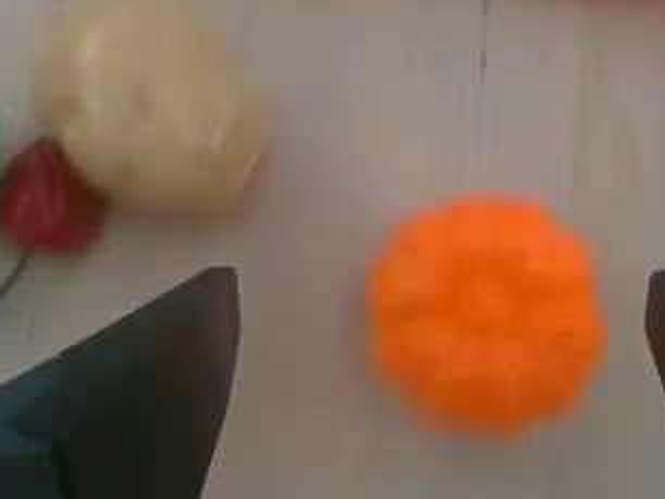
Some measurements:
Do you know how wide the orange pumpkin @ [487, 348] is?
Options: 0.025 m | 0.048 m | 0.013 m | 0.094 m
0.048 m
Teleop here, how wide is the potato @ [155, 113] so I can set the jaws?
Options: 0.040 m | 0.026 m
0.040 m
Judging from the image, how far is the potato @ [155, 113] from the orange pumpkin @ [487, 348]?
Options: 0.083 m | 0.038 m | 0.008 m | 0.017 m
0.083 m
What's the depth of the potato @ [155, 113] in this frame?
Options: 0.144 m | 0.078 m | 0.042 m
0.144 m
